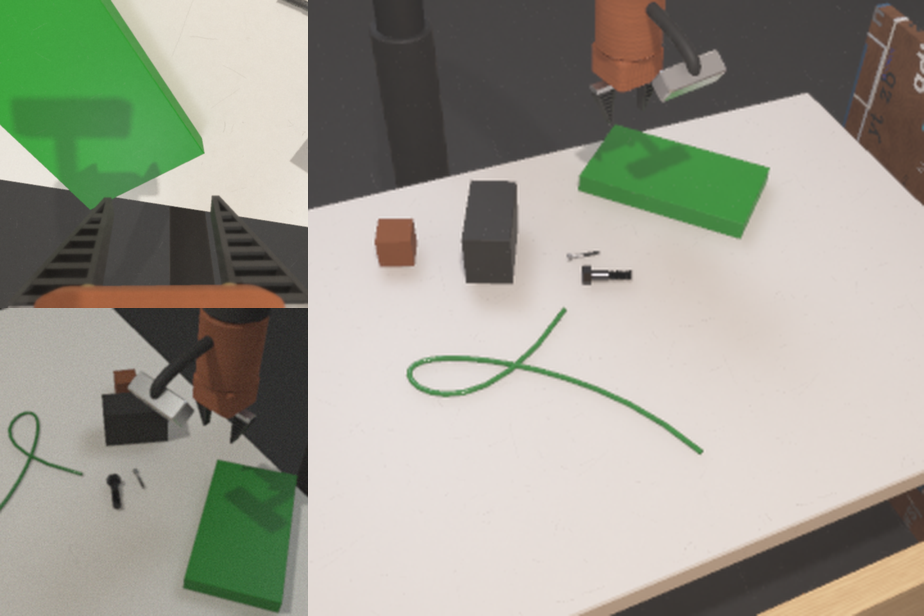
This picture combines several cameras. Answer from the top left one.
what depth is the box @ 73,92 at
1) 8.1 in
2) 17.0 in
1
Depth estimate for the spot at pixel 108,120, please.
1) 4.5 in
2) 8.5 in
2
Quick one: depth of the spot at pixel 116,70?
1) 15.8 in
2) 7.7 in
2
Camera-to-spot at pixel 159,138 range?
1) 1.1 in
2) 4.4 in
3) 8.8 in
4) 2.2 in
3
